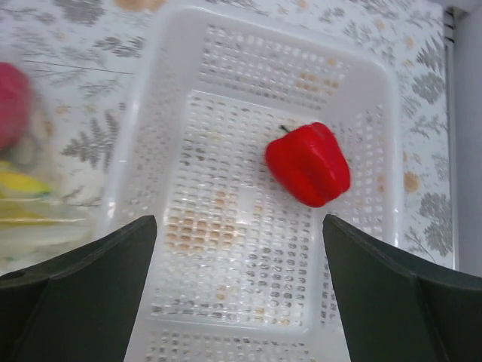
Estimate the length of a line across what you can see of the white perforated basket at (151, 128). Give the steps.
Actual size ≈ 27.3 cm
Opposite edges: (109, 182), (402, 182)
Size in pixels = 402 - 109 = 293 px
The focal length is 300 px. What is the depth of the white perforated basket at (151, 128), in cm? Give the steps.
Depth = focal length · actual size / size in pixels = 300 · 27.3 / 293 = 28.0 cm
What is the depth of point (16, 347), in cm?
6.2
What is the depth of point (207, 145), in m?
0.36
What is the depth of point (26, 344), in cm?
6.4
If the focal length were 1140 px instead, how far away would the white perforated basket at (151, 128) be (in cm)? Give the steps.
Depth = focal length · actual size / size in pixels = 1140 · 27.3 / 293 = 106.2 cm
